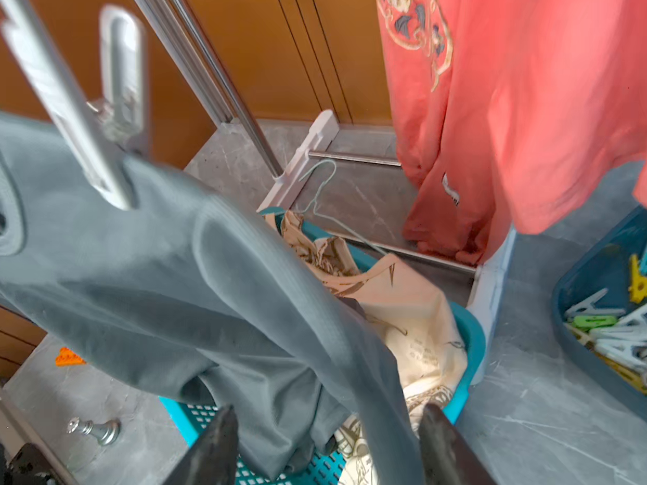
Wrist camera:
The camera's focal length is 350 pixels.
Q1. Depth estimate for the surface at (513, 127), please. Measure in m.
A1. About 0.169 meters

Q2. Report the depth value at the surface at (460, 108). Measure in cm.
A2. About 27.4 centimeters

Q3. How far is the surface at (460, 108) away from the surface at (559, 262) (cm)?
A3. About 28.4 centimeters

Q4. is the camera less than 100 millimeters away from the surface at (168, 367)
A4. No

